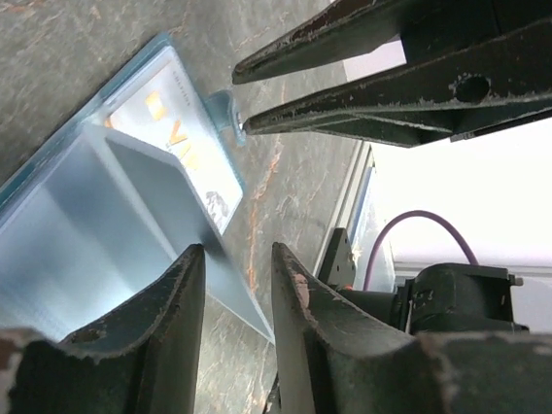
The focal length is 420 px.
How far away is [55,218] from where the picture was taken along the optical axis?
0.424ft

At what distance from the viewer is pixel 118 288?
152 millimetres

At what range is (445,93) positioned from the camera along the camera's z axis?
13.1 centimetres

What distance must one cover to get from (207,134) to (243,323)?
122 millimetres

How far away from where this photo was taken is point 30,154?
13.5cm

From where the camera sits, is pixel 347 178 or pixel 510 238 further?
pixel 510 238

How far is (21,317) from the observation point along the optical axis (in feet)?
0.391

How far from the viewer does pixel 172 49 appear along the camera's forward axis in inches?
7.72

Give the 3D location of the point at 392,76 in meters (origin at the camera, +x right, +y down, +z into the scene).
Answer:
(0.037, -0.042, 0.138)

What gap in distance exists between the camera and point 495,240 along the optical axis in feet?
2.157

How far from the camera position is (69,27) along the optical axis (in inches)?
5.90

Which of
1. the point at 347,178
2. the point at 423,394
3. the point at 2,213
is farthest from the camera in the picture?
the point at 347,178

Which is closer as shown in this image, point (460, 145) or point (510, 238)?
point (460, 145)

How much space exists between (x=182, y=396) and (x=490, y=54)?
0.122 metres

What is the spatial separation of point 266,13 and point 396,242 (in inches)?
19.57

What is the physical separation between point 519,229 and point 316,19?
59.9cm

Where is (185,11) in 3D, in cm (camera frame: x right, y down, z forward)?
(-4.9, -10.4, 21.7)

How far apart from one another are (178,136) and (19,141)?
7.4 cm

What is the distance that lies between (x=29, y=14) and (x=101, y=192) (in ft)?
0.215

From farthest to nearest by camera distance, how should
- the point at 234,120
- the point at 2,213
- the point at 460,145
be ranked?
the point at 460,145 → the point at 234,120 → the point at 2,213

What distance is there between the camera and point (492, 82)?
0.124m

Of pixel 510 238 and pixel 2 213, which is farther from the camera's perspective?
pixel 510 238

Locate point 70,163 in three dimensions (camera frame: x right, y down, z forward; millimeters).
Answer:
(-69, -15, 136)
